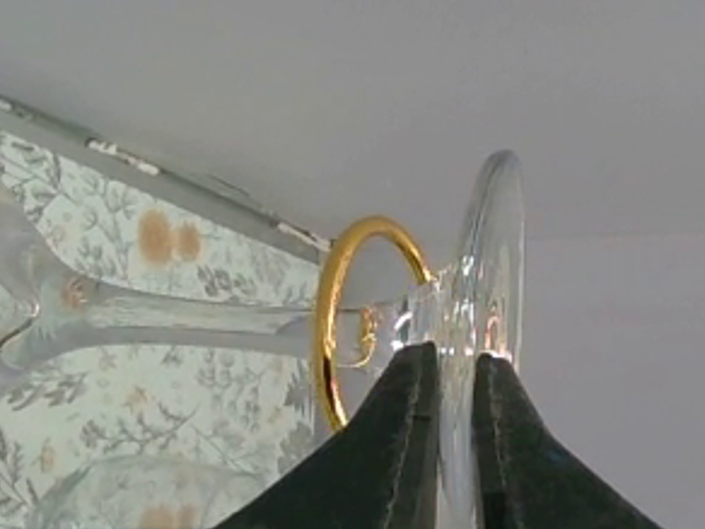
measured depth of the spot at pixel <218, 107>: 60.2 cm
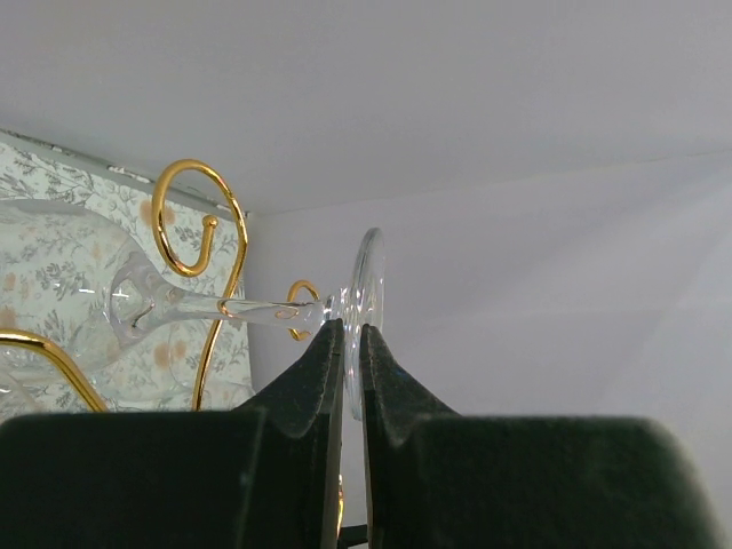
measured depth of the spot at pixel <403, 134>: 58.5 cm
